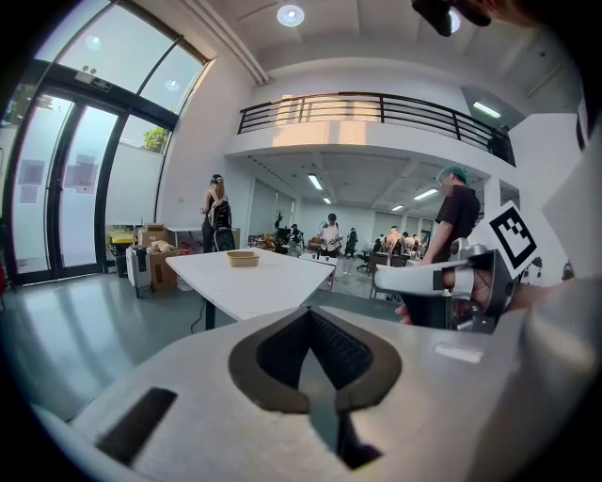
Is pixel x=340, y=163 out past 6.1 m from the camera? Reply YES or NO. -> NO
